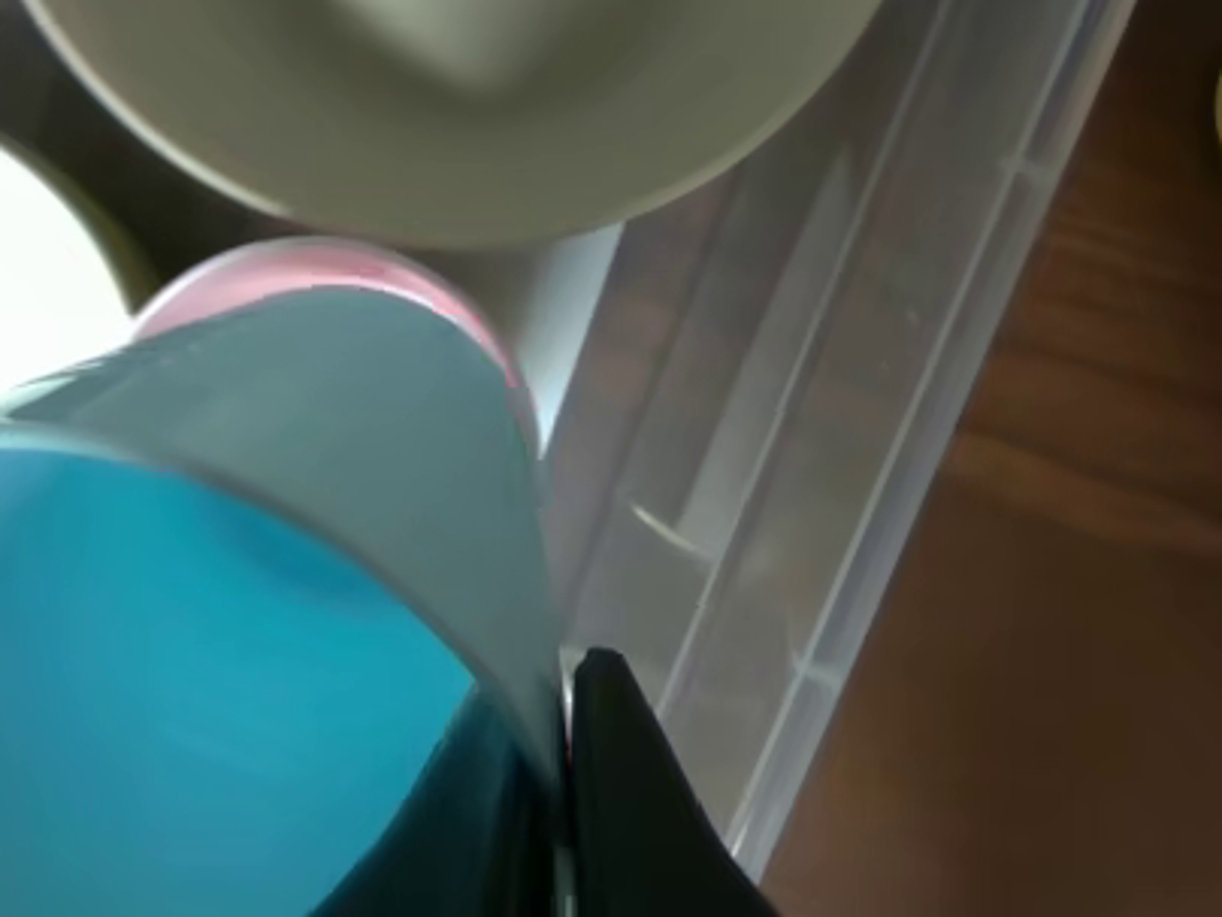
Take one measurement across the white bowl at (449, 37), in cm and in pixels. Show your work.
Real span ≈ 13.9 cm
Edges: (52, 39), (854, 39)
Span in pixels = 854 - 52 = 802 px
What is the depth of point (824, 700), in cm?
15.3
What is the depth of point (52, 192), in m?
0.197
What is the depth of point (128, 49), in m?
0.178
